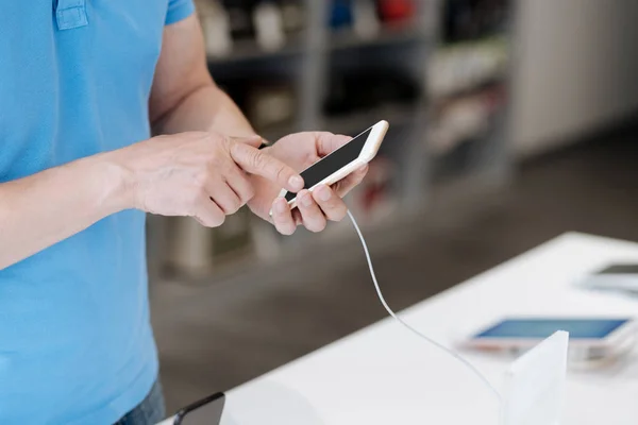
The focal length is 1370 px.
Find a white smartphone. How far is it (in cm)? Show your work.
Position in the image: (341, 160)
Edges: (270, 211), (388, 125)
Span in the image = √((388 - 270)² + (211 - 125)²) = 146 px
Real span ≈ 13.2 cm
Depth = focal length · real span / span in the image = 1370 · 13.2 / 146 = 123.9 cm
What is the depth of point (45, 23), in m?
1.211
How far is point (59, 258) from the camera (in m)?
1.246
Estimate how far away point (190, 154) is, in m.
1.183
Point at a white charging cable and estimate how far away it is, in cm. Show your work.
Position in the image: (407, 325)
Edges: (348, 210), (499, 400)
Span in the image = √((499 - 348)² + (400 - 210)²) = 243 px
Real span ≈ 24.9 cm
Depth = focal length · real span / span in the image = 1370 · 24.9 / 243 = 140.4 cm
